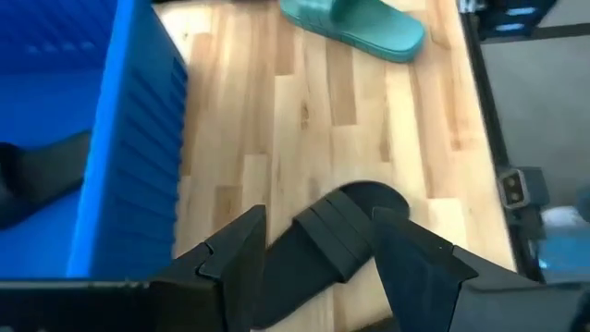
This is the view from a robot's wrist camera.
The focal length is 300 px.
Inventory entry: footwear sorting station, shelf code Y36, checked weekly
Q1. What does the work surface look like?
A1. It is a light wooden tabletop made of joined strips.

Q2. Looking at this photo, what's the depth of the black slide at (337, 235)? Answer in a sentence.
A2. By my estimate, the black slide at (337, 235) is 0.357 m from the camera.

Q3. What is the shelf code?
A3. Y36

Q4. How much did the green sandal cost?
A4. I can't tell its price from the photo.

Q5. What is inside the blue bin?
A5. A black item, likely a slide

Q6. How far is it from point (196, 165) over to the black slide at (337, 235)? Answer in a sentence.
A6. distance from point (196, 165) to the black slide at (337, 235) is roughly 0.258 m

